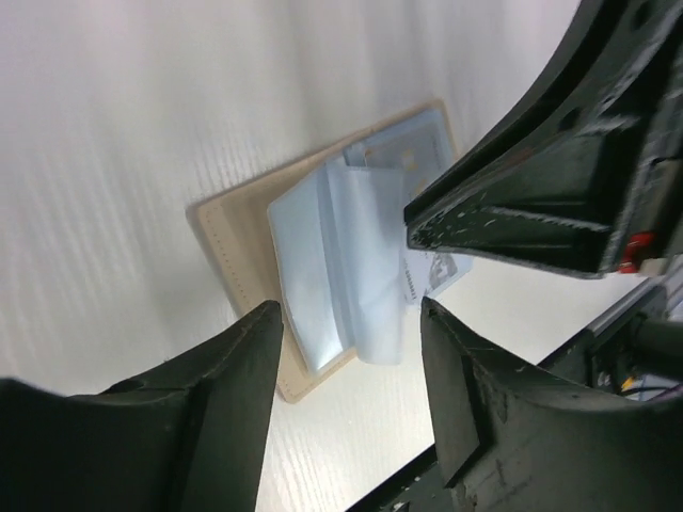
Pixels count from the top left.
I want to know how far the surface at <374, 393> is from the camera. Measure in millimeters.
It's about 236 mm away.

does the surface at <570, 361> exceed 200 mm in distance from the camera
yes

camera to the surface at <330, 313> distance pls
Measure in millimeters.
203 mm, roughly.

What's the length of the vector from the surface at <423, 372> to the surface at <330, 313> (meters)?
Estimated: 0.091 m.

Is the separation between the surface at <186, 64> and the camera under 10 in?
yes

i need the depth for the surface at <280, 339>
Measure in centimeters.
It's about 14.5 cm away.

